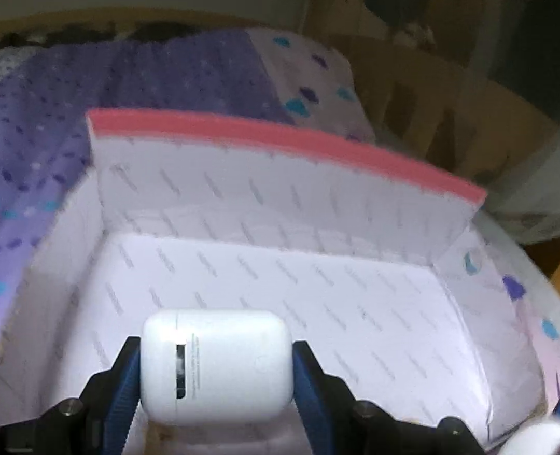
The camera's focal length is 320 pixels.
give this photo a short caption gripper holding a white case by an open box
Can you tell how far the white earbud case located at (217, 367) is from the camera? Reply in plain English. Depth: 0.092m.
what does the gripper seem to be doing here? it seems to be putting a small white case into an open box or taking it out.
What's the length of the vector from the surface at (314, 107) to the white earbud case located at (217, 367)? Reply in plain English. I'd say 0.512m.
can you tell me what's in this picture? a gripper with dark fingers is holding a small, rounded white case in front of an open white box with a red edge, with purple and pink spotted fabric behind it.
